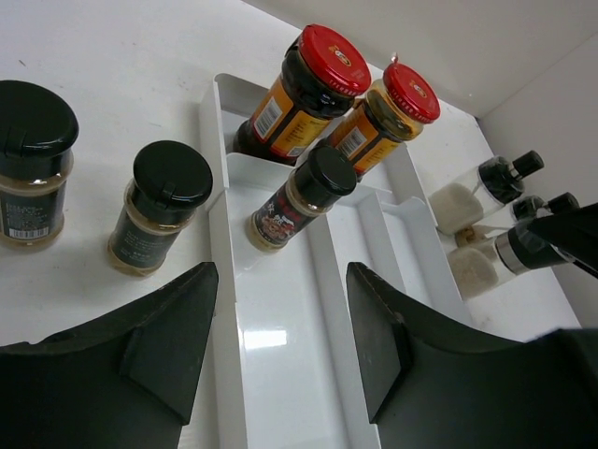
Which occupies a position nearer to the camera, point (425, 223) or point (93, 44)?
point (93, 44)

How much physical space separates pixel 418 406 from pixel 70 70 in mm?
357

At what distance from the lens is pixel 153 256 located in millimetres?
233

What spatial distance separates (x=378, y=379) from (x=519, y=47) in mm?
820

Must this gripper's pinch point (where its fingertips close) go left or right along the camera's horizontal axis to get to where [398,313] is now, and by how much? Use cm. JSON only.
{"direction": "right", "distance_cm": 3.1}

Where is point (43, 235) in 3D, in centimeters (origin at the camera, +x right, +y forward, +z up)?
(-15.1, 21.9, -0.3)

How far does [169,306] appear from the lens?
98 mm

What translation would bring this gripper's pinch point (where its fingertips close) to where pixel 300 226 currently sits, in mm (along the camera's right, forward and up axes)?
(11, 138, 19)

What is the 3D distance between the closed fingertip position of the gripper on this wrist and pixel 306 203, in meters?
0.118

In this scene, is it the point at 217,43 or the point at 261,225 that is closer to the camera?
the point at 261,225

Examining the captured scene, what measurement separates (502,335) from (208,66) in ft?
1.605

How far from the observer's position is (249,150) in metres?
0.333

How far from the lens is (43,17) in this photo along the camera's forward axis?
12.36 inches

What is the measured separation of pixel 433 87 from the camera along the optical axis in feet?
2.481

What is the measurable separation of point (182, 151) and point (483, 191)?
0.384 m

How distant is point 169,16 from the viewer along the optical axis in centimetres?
40.6

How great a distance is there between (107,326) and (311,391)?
0.767 ft

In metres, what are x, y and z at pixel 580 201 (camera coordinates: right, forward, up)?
(0.551, 0.688, 0.054)

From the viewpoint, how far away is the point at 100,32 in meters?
0.340

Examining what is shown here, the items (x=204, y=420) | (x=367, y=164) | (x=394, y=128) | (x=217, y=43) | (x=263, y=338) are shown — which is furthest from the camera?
(x=217, y=43)

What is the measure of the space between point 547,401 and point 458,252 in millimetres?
451

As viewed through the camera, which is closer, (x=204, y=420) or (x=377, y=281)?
(x=377, y=281)

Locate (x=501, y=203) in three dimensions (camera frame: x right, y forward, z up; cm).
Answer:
(25.7, 44.4, 3.2)

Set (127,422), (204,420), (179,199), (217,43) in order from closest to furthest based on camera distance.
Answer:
(127,422) < (179,199) < (204,420) < (217,43)

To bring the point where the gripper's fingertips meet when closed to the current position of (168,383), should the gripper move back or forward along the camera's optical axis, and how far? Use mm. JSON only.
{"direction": "back", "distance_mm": 53}

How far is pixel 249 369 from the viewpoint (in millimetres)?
265

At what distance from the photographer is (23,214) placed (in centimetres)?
19.2
